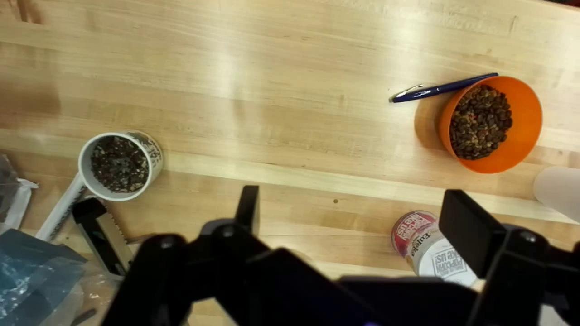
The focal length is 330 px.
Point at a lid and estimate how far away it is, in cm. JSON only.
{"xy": [442, 264], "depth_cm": 39.1}
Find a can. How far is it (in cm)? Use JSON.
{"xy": [422, 245], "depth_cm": 40.0}
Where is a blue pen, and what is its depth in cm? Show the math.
Location: (415, 93)
Endpoints: (391, 98), (498, 74)
Size in the image = sqrt((498 - 391)**2 + (98 - 74)**2) = 110 px
Actual size ~ 14.0 cm
Distance = focal length * actual size / size in the image = 330 * 14.0 / 110 = 42.0 cm
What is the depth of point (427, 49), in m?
0.426
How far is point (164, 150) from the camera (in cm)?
43.5
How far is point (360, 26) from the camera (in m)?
0.415
